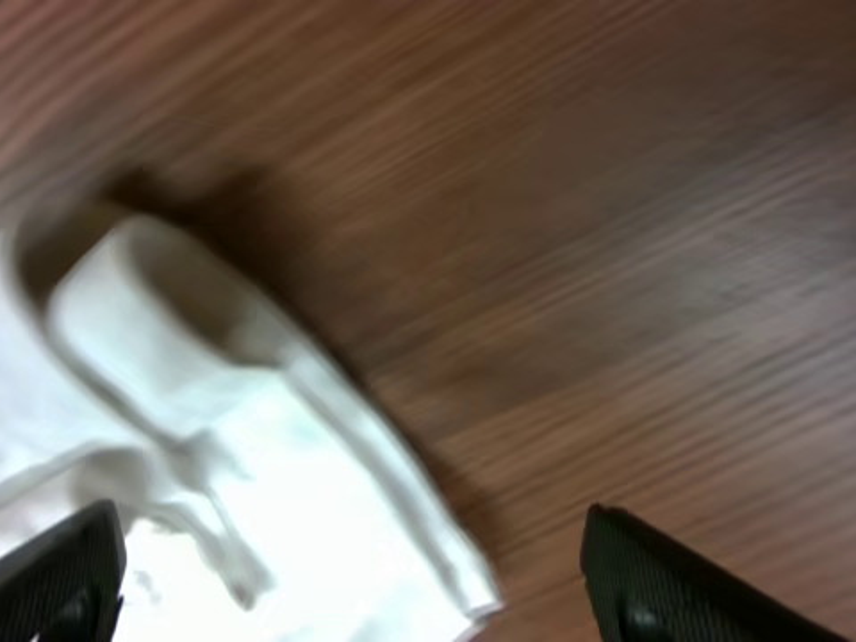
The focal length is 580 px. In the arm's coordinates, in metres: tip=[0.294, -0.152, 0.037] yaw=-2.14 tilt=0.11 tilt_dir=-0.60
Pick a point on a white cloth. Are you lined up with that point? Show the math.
White cloth: pixel (143, 393)
Spot straight below the gripper: (365, 405)
Error right in the image ~ -0.048 m
Error up in the image ~ 0.008 m
Image right, in the arm's axes = (cos(yaw), sin(yaw)) = (cos(-2.14), sin(-2.14)) = (-0.539, -0.842)
Image up, in the arm's axes = (-sin(yaw), cos(yaw)) = (0.842, -0.539)
Move = error right * image right + error up * image up = -0.048 * (-0.539, -0.842) + 0.008 * (0.842, -0.539) = (0.033, 0.036) m
New position = tip + move = (0.294, -0.152) + (0.033, 0.036) = (0.327, -0.116) m
Length of the move = sqrt(0.033**2 + 0.036**2) = 0.049 m
Lined up (within 0.02 m)? 0.049 >= 0.02, so no
